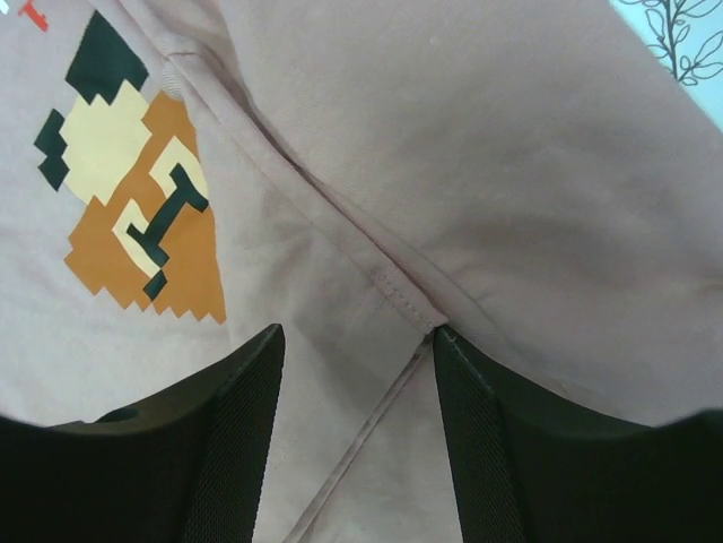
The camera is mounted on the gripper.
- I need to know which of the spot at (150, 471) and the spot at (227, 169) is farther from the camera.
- the spot at (227, 169)
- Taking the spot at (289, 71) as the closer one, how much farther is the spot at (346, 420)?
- 0.032 m
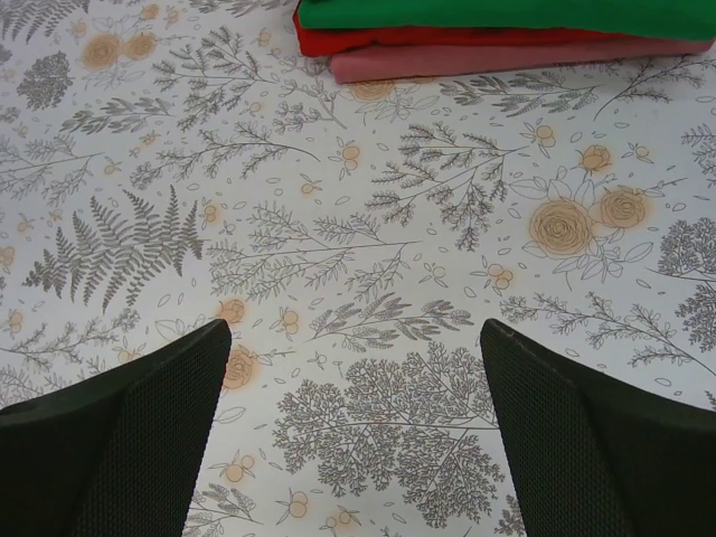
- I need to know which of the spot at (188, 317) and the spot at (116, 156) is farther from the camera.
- the spot at (116, 156)
